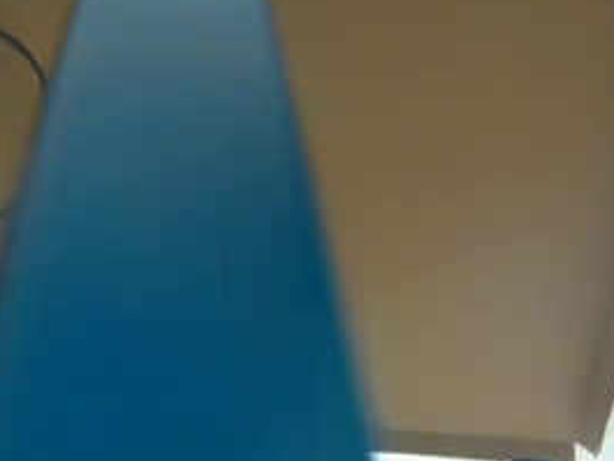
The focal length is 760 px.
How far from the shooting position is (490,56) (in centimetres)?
84.4

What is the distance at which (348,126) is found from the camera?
2.821ft

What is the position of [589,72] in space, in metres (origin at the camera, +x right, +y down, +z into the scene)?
(0.289, -0.163, 0.857)

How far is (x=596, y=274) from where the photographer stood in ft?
3.127

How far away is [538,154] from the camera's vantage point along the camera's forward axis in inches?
34.96

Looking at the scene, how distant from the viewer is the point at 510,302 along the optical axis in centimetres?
96.7

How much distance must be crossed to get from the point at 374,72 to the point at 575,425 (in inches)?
21.62

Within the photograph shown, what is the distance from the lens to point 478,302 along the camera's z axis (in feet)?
3.164

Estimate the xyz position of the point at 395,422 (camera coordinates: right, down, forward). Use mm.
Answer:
(115, 260, 1036)

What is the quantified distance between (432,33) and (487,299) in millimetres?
332

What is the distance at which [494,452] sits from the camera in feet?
3.450

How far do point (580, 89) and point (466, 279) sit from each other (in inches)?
9.63

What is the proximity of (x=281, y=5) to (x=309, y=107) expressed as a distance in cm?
11.2

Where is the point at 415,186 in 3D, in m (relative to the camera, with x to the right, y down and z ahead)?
(0.119, -0.049, 0.895)

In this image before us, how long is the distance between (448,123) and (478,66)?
0.066 meters

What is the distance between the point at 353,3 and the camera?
813mm

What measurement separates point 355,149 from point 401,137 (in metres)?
0.052

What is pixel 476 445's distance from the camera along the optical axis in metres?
1.049
